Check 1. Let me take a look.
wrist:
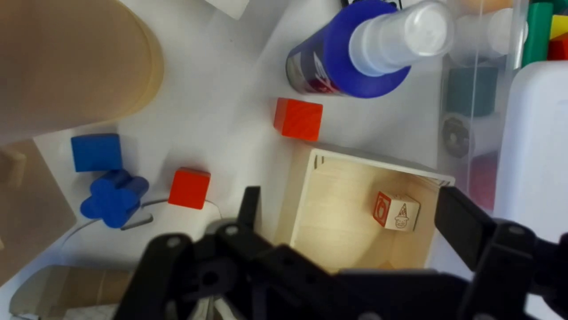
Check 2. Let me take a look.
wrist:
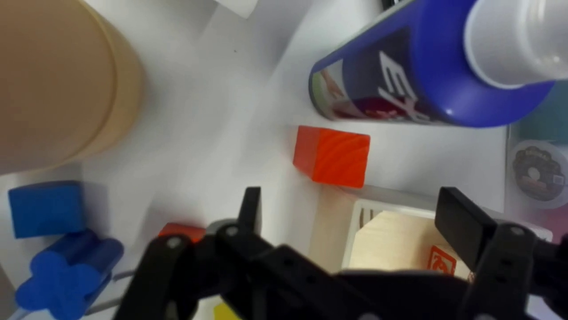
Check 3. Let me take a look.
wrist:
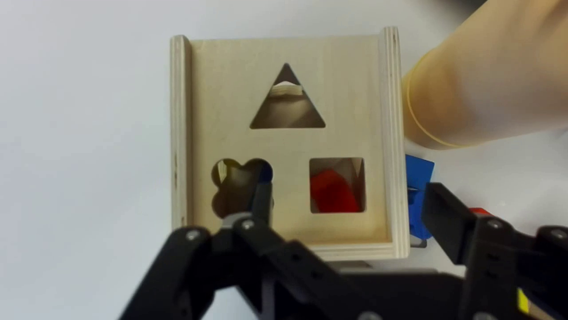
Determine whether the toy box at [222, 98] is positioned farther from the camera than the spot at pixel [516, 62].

Yes.

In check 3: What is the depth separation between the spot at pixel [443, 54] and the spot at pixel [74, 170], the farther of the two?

108 millimeters.

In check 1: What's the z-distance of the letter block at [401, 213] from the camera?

318 millimeters.

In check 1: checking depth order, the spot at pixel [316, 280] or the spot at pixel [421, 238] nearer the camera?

The spot at pixel [316, 280].

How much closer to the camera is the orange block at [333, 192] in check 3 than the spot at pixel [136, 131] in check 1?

83 millimeters.

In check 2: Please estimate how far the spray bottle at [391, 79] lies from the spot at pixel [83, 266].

181 millimeters.

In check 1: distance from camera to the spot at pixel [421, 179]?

316 millimeters.

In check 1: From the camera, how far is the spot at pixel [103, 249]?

306 millimeters.

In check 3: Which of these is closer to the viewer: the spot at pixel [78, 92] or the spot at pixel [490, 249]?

The spot at pixel [490, 249].

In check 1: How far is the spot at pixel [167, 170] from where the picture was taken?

304 millimeters.

